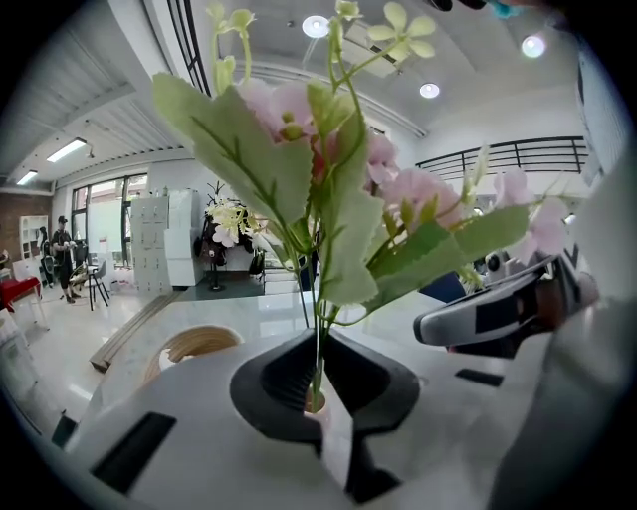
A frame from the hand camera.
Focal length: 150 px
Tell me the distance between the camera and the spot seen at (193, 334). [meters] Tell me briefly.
0.23 m or so.
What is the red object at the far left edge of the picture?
It looks like a red chair.
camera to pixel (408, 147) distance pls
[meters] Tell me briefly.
Somewhere near 3.97 m.
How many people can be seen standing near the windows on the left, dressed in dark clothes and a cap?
One person
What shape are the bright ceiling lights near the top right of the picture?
They are round.
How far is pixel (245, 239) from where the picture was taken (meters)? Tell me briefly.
Roughly 2.74 m from the viewpoint.
